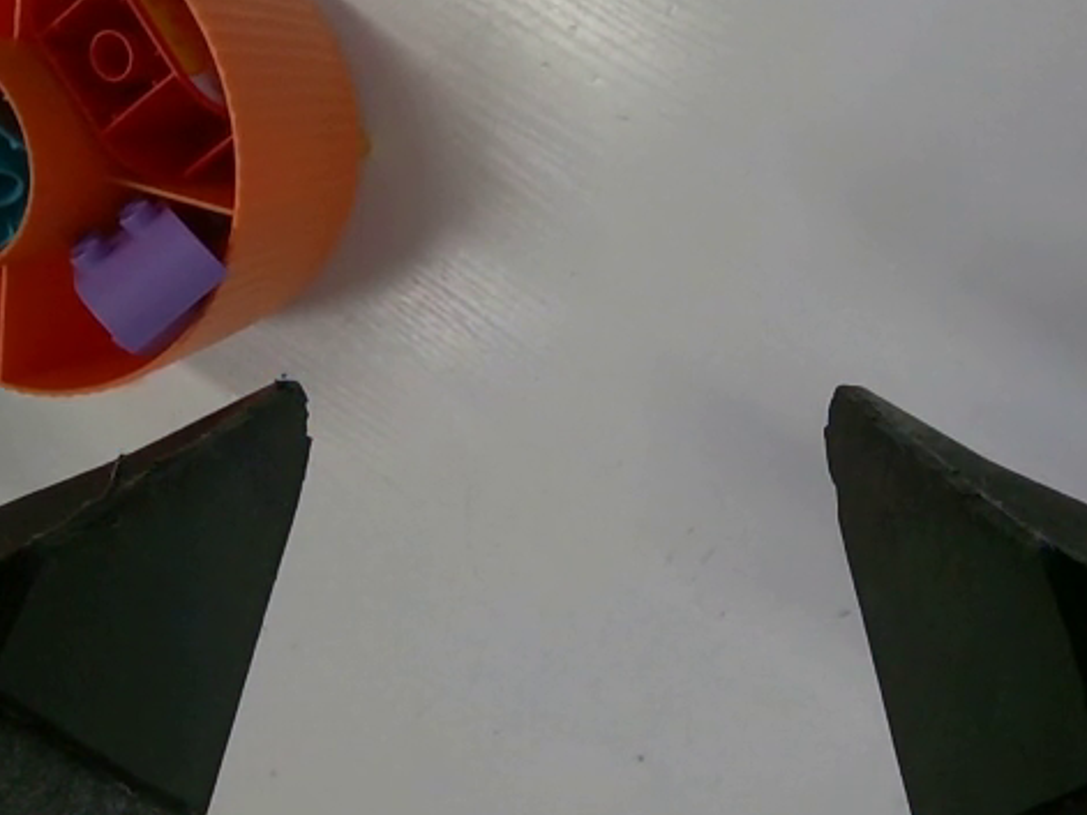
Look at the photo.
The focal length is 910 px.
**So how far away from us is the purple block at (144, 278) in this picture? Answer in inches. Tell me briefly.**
Along the camera's viewing axis, the purple block at (144, 278) is 9.2 inches out.

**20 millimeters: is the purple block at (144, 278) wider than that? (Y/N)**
Y.

